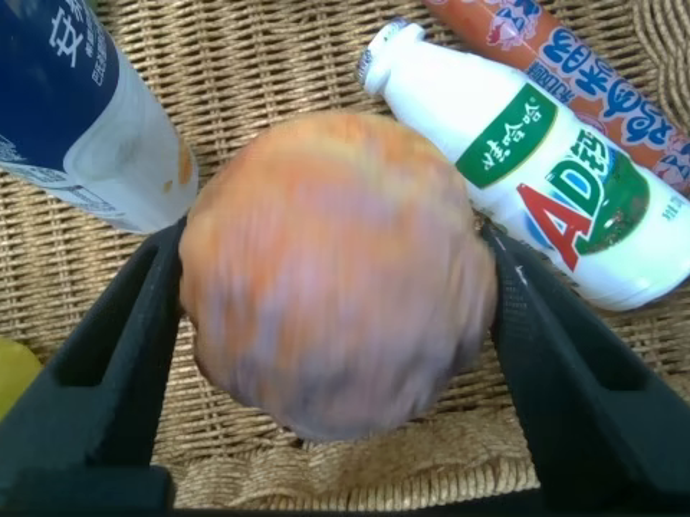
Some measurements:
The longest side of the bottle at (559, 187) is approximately 14.8 centimeters.
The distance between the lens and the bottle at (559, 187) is 17.2 centimeters.
